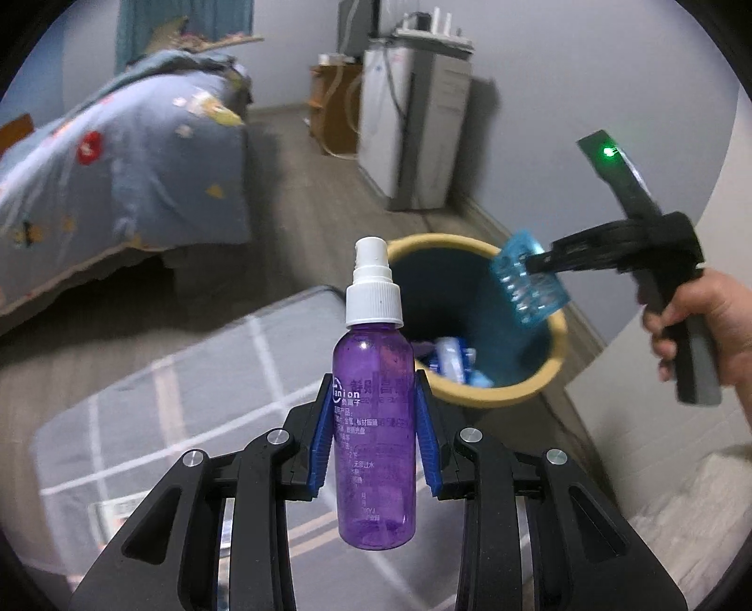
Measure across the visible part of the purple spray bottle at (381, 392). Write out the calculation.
True size ≈ 2.9 cm
Edge pixels: (333, 394), (412, 392)
Apparent size = √((412 - 333)² + (394 - 392)²) = 79 px
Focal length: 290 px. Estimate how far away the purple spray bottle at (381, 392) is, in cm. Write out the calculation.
Depth = focal length · true size / apparent size = 290 · 2.9 / 79 = 10.6 cm
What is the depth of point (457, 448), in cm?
7.3
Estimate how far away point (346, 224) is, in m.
0.887
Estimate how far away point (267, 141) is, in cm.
152.8
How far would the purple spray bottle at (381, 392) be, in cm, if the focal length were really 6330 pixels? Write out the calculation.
Depth = focal length · true size / apparent size = 6330 · 2.9 / 79 = 232.4 cm
